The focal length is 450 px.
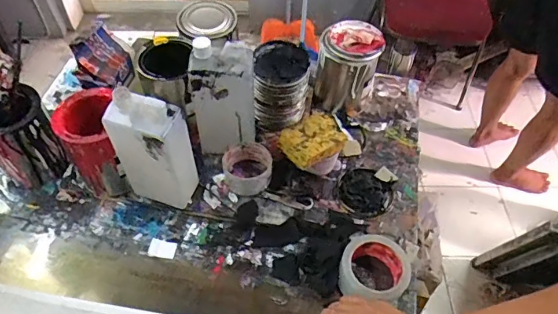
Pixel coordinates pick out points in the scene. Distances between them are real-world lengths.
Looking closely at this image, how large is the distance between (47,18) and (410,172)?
217.4 centimetres

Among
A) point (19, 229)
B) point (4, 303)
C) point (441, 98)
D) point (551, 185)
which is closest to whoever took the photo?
point (4, 303)

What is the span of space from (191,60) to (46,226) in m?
0.36

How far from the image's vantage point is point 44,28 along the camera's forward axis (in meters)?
2.31

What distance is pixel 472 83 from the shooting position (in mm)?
2115

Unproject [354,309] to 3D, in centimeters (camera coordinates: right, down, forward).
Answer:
(9.3, 18.7, 54.8)

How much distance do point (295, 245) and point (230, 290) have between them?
0.406 feet

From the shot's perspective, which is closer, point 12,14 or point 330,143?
point 330,143

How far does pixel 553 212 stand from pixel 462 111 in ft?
1.95

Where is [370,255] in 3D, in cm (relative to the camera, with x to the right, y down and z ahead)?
(14.4, 15.4, 70.0)

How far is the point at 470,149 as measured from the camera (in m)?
1.94

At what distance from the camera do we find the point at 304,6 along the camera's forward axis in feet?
7.05

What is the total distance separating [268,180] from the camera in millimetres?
743

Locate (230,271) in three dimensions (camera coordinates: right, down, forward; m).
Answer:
(-0.076, 0.179, 0.694)

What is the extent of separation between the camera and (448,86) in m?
2.10

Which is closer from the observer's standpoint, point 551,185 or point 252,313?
point 252,313

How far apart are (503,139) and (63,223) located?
5.951 ft

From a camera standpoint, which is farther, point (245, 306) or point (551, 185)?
point (551, 185)

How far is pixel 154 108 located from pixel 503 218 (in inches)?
61.54

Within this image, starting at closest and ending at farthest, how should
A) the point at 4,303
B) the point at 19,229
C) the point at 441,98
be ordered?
the point at 4,303, the point at 19,229, the point at 441,98

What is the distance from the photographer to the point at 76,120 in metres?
0.67

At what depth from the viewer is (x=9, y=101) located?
2.338ft

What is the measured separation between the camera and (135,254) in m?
0.70
